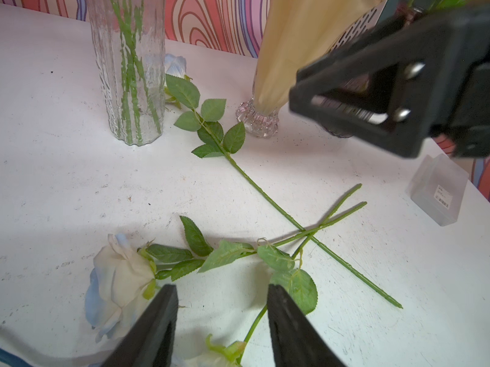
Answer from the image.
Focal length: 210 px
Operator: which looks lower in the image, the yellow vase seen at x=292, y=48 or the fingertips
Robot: the fingertips
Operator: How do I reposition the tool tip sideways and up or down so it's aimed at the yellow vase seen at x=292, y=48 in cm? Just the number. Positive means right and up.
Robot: [+9.4, +11.2]
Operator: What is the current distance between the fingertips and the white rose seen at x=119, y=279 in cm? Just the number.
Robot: 10.7
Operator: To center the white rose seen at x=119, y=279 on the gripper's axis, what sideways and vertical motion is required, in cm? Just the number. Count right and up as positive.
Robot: [-8.0, -5.1]
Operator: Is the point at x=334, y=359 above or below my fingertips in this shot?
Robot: below
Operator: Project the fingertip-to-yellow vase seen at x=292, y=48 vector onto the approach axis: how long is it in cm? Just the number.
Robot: 25.1
